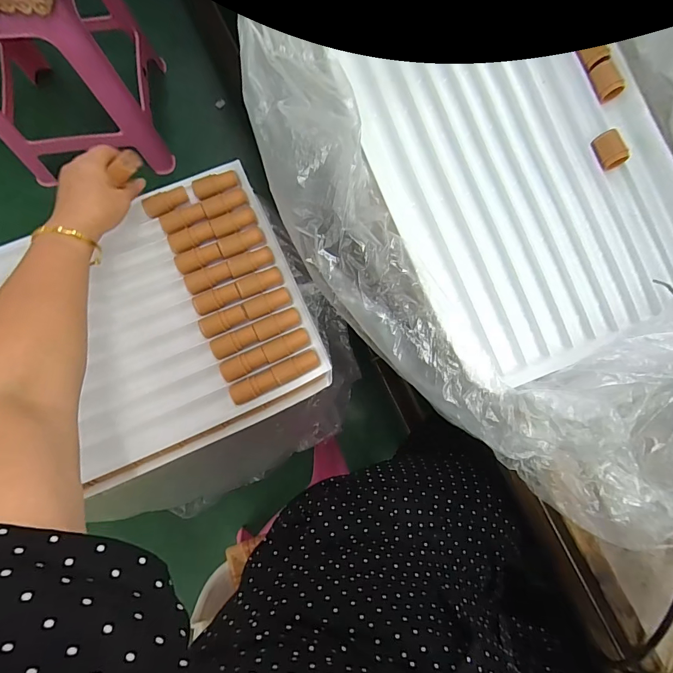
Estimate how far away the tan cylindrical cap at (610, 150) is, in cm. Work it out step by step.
Edges: (602, 133), (619, 166)
Real size ≈ 4.0 cm
Apparent size = sqrt((619 - 602)^2 + (166 - 133)^2) = 37 px
Focal length ≈ 390 px
Depth = focal length * real size / apparent size = 390 * 4.0 / 37 = 42.2 cm
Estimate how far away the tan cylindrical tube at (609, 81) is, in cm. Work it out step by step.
Edges: (598, 64), (615, 98)
Real size ≈ 4.2 cm
Apparent size = sqrt((615 - 598)^2 + (98 - 64)^2) = 38 px
Depth = focal length * real size / apparent size = 390 * 4.2 / 38 = 43.1 cm
